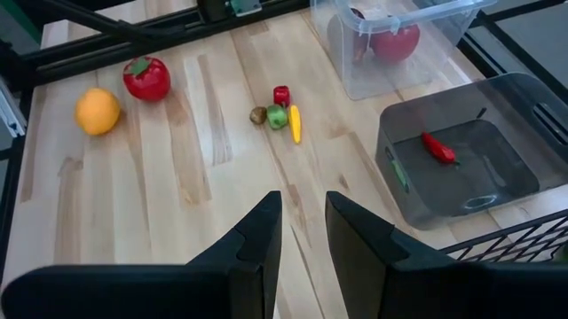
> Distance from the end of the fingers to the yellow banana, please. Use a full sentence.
Measured at the fingertips, my distance to the yellow banana is 31.7 cm.
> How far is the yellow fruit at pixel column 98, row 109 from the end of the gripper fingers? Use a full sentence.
The straight-line distance between the gripper tips and the yellow fruit at pixel column 98, row 109 is 43.2 cm.
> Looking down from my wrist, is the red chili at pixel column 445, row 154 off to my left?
No.
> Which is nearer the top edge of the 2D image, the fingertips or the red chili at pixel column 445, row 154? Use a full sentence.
The red chili at pixel column 445, row 154 is closer to the top edge than the fingertips.
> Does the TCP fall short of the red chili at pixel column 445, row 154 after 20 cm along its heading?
Yes.
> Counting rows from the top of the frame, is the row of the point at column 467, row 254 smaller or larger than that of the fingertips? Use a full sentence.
The row number is larger for the point at column 467, row 254.
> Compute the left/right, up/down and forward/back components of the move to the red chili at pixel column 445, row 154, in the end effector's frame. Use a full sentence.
It's 19.7 cm to the right, 7.0 cm down and 25.0 cm forward.
